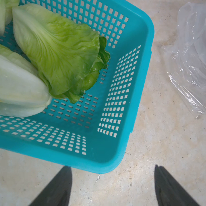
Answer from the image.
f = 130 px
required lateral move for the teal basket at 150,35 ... right
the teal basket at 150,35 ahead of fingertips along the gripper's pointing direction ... 19.0 centimeters
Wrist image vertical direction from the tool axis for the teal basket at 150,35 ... up
